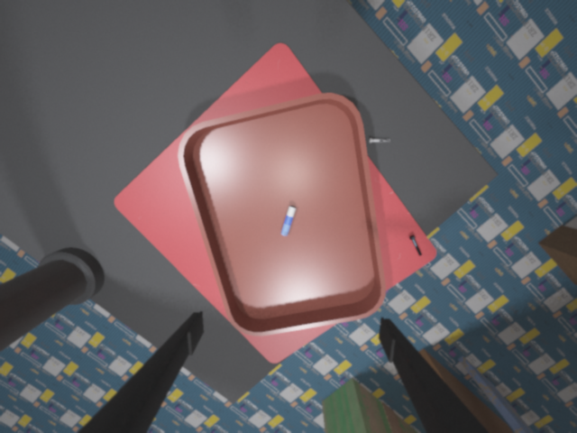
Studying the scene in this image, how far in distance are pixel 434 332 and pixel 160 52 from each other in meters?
1.793

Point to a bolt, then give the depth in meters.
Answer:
[379, 140], 0.344 meters

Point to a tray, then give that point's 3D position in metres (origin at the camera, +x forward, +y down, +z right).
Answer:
[254,202], at (0.369, -0.020, -0.049)

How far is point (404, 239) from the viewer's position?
0.381 meters

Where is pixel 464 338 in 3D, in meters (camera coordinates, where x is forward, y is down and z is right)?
(1.501, 0.723, 1.044)

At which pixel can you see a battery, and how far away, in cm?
(288, 220), 36.4 cm

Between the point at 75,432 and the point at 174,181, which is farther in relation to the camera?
the point at 75,432

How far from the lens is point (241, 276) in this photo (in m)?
0.399

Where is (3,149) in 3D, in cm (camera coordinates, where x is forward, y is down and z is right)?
(36.5, -9.7, -41.1)

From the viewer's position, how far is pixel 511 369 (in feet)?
5.074

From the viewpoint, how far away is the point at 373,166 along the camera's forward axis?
1.165ft

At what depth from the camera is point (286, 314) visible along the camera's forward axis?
0.414m

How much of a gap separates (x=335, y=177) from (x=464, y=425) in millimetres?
306

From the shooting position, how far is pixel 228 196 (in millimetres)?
368

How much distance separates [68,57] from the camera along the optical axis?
333 millimetres

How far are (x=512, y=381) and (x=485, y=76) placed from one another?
5.824ft

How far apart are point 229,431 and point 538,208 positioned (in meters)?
2.299

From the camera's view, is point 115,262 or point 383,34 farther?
point 383,34

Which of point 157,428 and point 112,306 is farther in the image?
point 157,428

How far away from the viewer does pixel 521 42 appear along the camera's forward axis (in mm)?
1122
